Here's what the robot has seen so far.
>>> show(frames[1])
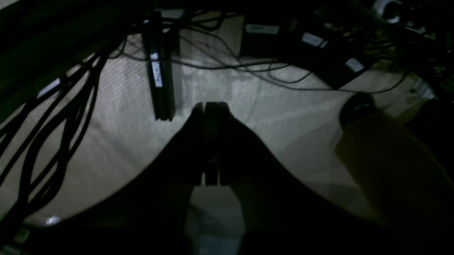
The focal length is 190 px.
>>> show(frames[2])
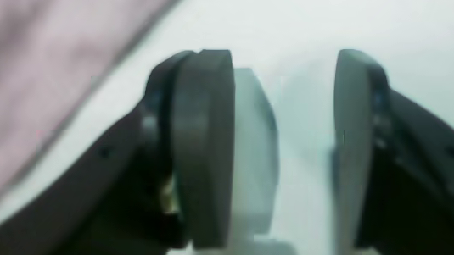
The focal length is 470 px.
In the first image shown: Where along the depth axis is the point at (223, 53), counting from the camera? about 0.568 metres
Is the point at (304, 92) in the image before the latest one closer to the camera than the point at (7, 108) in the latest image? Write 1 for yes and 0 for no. 0
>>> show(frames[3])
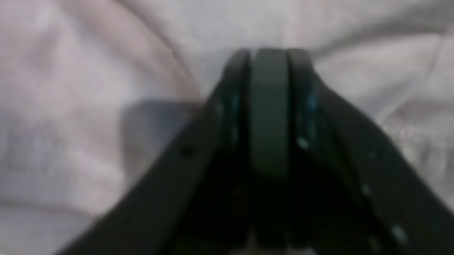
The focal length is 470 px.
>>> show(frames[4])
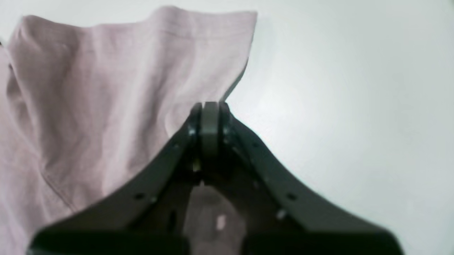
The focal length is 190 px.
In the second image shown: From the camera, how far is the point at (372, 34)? about 0.118 metres
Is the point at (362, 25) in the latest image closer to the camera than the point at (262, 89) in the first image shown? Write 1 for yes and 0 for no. 1
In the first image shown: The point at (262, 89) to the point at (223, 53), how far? about 0.167 metres
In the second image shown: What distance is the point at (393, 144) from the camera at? about 0.076 metres
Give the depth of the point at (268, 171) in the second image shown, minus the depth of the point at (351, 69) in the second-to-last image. 0.022 metres
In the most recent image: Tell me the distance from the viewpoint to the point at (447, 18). about 0.099 metres
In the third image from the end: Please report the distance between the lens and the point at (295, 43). about 0.126 metres
